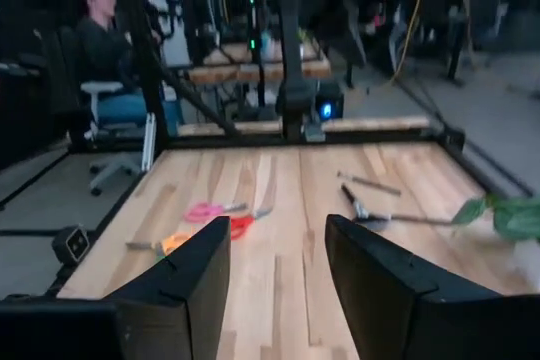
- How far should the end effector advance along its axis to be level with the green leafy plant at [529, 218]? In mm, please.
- ~245 millimeters
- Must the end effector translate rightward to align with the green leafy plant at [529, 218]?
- Yep
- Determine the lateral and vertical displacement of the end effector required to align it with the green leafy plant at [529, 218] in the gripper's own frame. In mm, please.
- Right by 315 millimeters and down by 123 millimeters
